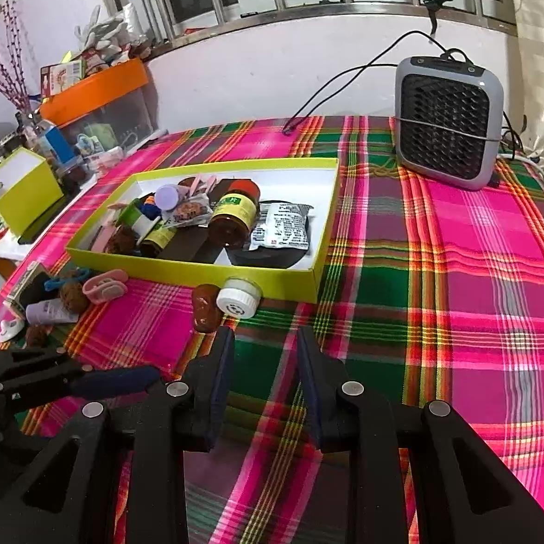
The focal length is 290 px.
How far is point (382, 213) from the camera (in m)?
0.246
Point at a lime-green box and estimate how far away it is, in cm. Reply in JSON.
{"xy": [310, 180], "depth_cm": 29.0}
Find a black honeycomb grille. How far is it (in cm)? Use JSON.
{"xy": [457, 105], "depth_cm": 19.7}
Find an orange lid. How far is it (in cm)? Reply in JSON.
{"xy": [99, 89], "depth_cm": 44.4}
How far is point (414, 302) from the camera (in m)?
0.176
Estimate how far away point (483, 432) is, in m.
0.103
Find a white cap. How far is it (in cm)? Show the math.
Pixel: (238, 300)
Opposite edges: (221, 290), (257, 307)
Span in the image = sqrt((257 - 221)**2 + (307 - 290)**2) = 40 px
True span ~ 2.6 cm
Depth = focal length * true span / span in the image = 290 * 2.6 / 40 = 18.9 cm
